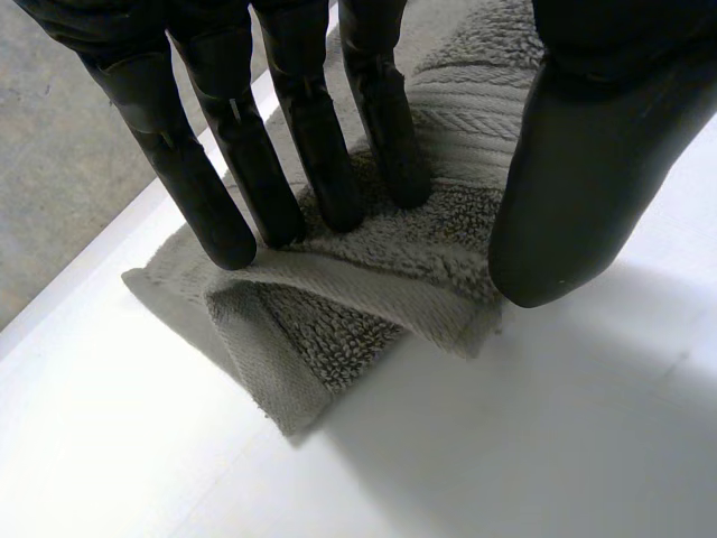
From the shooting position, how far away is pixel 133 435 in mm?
226

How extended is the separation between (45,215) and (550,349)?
0.621m

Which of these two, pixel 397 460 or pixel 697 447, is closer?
pixel 697 447

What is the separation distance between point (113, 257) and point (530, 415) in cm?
46.1

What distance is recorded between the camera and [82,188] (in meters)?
0.565

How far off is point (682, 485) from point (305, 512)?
115 millimetres

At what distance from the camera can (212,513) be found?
174mm

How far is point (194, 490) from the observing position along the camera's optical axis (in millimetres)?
185

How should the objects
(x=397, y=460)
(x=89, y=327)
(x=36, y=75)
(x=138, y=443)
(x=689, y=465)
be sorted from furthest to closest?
(x=36, y=75) → (x=89, y=327) → (x=138, y=443) → (x=397, y=460) → (x=689, y=465)

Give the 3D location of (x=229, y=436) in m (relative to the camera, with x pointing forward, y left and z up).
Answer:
(0.193, 0.058, -0.072)

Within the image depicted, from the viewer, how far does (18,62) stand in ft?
1.637

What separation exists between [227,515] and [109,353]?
0.177m

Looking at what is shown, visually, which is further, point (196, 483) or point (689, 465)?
point (196, 483)

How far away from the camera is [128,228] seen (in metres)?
0.517

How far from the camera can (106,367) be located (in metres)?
0.286

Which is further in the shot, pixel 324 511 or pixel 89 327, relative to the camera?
pixel 89 327

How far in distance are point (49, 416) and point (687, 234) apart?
0.366 meters

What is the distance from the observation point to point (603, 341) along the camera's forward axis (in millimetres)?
146

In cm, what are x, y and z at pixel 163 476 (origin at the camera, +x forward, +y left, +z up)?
(19.8, 8.9, -9.3)

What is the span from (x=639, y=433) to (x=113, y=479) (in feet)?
0.740

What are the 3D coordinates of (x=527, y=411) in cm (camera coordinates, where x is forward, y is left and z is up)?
(14.2, -5.4, -4.5)

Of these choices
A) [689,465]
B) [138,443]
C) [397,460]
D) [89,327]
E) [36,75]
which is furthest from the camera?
[36,75]

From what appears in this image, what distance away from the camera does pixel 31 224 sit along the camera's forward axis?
54.8cm
